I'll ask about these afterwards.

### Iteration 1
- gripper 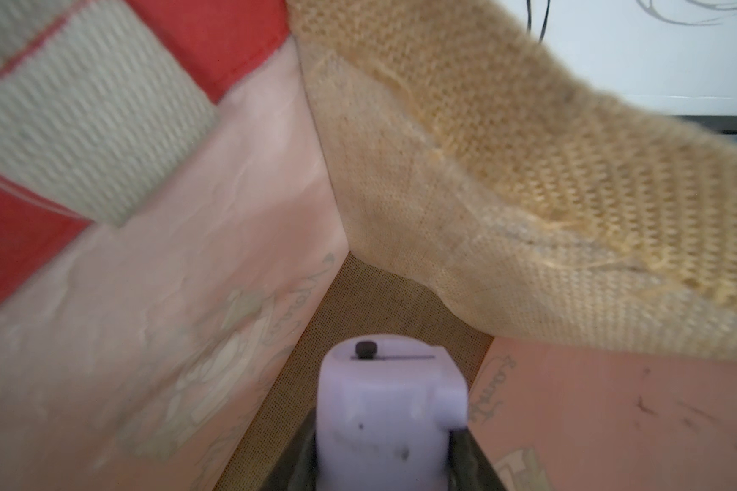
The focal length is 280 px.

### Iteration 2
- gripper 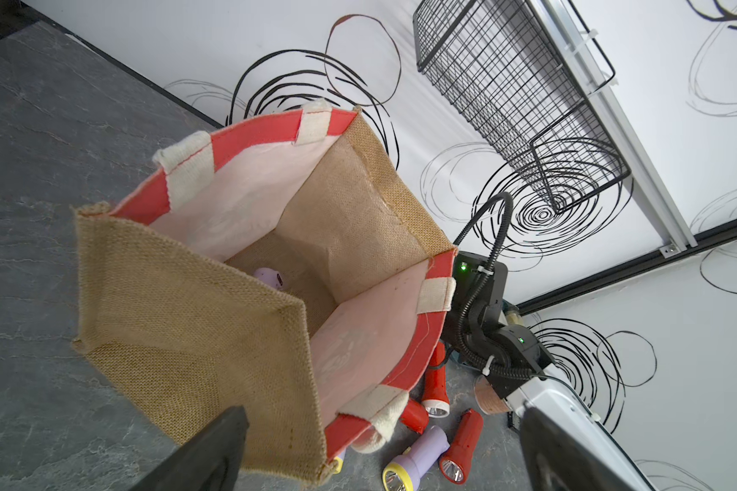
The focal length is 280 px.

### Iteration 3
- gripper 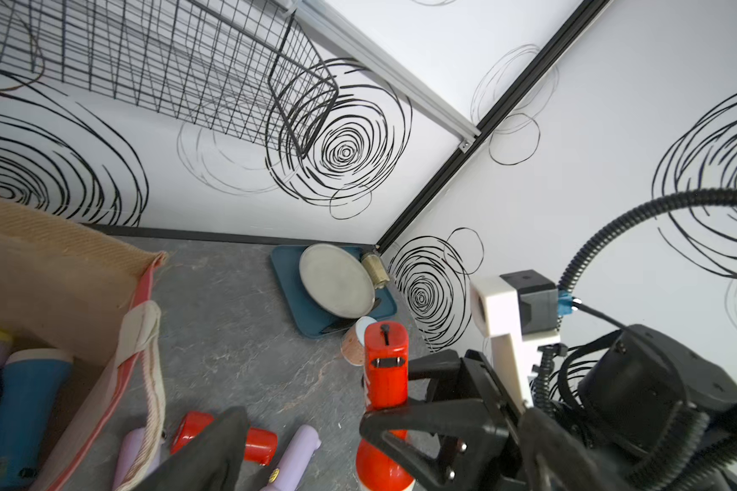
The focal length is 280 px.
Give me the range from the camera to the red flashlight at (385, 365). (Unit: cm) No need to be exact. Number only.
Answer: 18
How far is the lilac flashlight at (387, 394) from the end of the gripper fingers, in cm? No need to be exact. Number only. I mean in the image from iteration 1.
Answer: 3
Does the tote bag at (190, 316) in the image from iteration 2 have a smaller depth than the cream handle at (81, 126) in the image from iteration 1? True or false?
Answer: false
